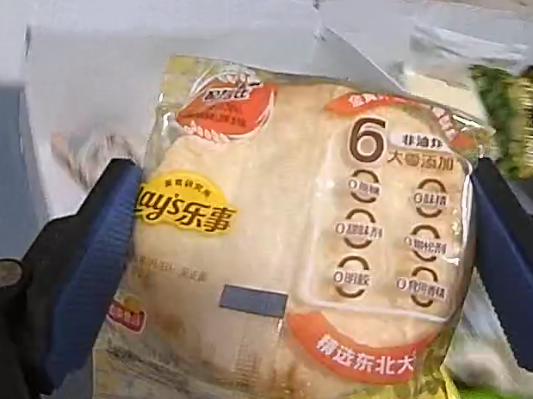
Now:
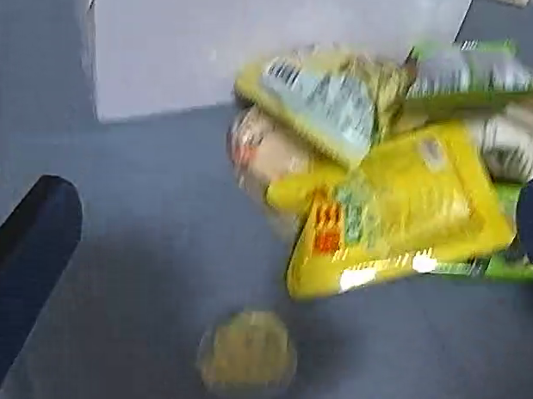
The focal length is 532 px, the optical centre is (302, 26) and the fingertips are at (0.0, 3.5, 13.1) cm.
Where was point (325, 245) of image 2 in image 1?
out of view
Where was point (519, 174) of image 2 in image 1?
[487, 383]
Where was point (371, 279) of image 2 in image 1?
out of view
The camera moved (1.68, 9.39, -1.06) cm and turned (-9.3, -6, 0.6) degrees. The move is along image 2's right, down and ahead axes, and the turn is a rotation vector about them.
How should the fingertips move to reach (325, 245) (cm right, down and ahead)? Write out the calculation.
Same point in image 1: out of view, so can't triangulate
Estimated depth ≈ 25.6 cm
Right of the camera ≈ 1.2 cm
Down from the camera ≈ 11.3 cm
From the fingertips = (right, down, depth) − fingertips = (1.2, 11.3, 25.6) − (0.0, 3.5, 13.1) = (1.2, 7.8, 12.5) cm
Would closing now pinch that exact spot? no
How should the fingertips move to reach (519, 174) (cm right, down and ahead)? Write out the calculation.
Same point in image 1: (487, 383)
Lens distortion: too large to triangulate
Estimated depth ≈ 30.8 cm
Right of the camera ≈ 13.8 cm
Down from the camera ≈ 9.5 cm
From the fingertips = (right, down, depth) − fingertips = (13.8, 9.5, 30.8) − (0.0, 3.5, 13.1) = (13.8, 6.0, 17.7) cm
Would closing now pinch that exact spot? no
